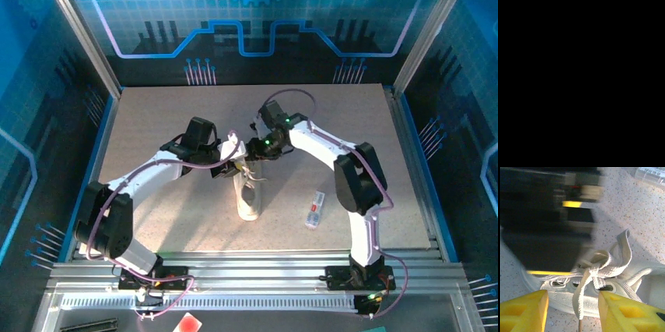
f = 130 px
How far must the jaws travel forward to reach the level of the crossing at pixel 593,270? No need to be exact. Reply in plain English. I'd say 4 cm.
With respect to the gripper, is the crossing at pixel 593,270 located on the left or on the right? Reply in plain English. Right, I think.
